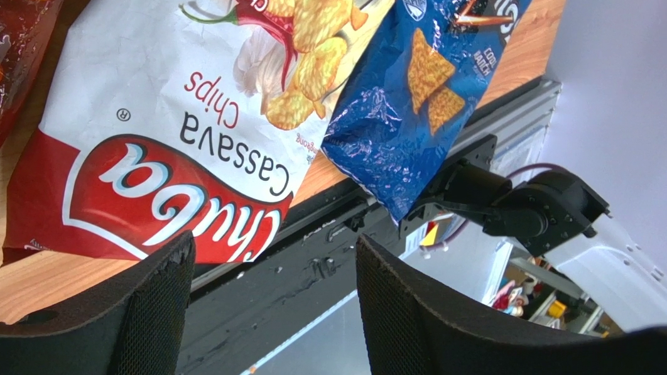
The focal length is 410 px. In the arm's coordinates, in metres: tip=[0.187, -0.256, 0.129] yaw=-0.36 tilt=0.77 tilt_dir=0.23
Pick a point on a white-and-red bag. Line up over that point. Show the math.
White-and-red bag: at (196, 89)
Going straight down, the gripper lands at: (196, 183)
Gap right in the picture ≈ 0.008 m
Gap up in the picture ≈ 0.042 m
Picture right, in the arm's axes = (cos(yaw), sin(yaw)) = (cos(-0.36), sin(-0.36)) = (0.936, -0.352)
Picture up, in the arm's axes = (-sin(yaw), cos(yaw)) = (0.352, 0.936)
Move = gap right × picture right + gap up × picture up = 0.008 × (0.936, -0.352) + 0.042 × (0.352, 0.936) = (0.022, 0.036) m
New position = tip + move = (0.187, -0.256) + (0.022, 0.036) = (0.209, -0.220) m
Length of the move = √(0.022² + 0.036²) = 0.042 m
Lined up before the move (within 0.02 m)? 0.042 ≥ 0.02, so no
